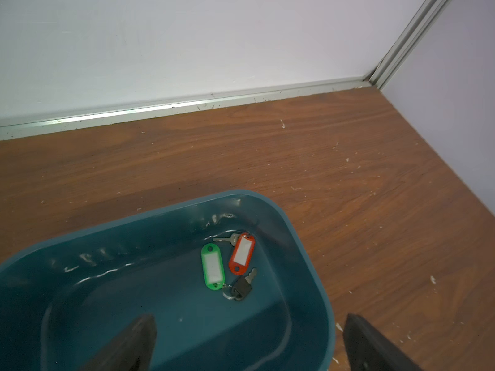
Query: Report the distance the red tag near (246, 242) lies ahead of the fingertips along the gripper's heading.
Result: Approximately 5.4 inches
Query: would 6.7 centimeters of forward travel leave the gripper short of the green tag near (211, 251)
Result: Yes
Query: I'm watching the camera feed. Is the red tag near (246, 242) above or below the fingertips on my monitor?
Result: Above
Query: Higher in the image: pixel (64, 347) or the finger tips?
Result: The finger tips
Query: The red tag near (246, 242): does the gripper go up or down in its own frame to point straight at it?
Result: Down
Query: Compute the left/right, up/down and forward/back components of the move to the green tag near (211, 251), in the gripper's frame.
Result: 1.5 inches left; 2.7 inches down; 4.9 inches forward
